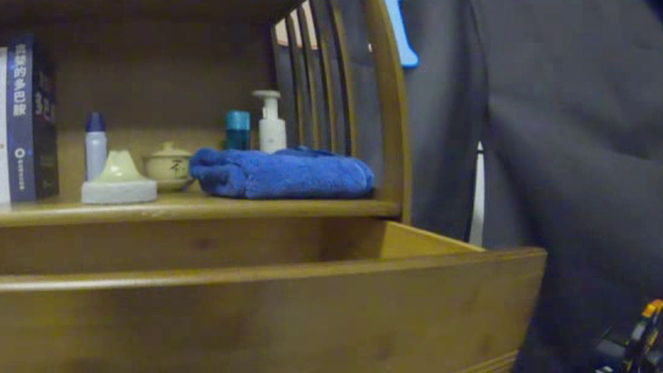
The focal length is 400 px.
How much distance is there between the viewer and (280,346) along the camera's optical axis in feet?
0.535

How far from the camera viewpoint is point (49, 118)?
0.492 metres

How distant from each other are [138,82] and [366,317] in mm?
622

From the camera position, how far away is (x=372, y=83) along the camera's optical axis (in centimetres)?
92.2

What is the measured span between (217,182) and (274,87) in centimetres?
38.4

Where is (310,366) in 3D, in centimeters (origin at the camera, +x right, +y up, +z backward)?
(-0.5, -9.4, -17.2)

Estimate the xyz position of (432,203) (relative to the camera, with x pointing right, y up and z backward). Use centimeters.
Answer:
(26.8, -3.8, -103.3)

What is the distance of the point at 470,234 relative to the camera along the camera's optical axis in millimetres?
1198

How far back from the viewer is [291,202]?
40.2 centimetres

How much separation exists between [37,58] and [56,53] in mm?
155

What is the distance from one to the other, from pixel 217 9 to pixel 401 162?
1.479 ft

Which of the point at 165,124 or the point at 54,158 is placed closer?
the point at 54,158

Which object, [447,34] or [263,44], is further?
[447,34]

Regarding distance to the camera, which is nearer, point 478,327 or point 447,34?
point 478,327

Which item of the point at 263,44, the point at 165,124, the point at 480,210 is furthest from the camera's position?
the point at 480,210

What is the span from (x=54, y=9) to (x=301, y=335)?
26.38 inches

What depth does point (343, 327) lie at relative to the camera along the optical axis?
179mm

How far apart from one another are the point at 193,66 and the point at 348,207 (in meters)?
0.457

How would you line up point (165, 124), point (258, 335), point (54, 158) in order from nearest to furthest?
point (258, 335) → point (54, 158) → point (165, 124)

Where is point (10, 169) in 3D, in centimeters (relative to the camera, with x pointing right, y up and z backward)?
(-38.3, 4.4, -37.9)

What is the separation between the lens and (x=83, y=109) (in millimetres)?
571

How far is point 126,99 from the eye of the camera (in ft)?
2.008

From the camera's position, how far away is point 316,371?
0.174 m
